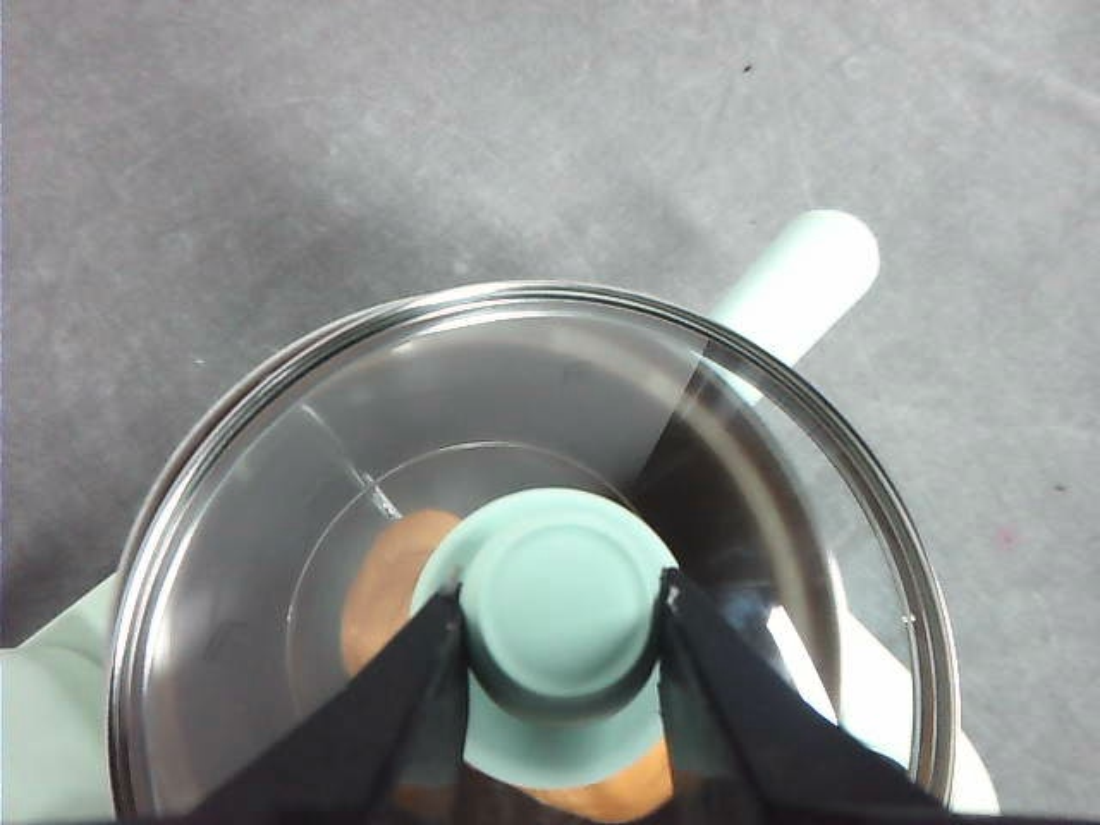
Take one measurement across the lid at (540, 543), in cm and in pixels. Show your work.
Physical span ~ 15.3 cm
Edge pixels: (128, 553), (915, 534)
Apparent span = sqrt((915 - 128)**2 + (553 - 534)**2) = 787 px
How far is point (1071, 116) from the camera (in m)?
0.418
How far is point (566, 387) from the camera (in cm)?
17.9
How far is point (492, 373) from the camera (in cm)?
17.5
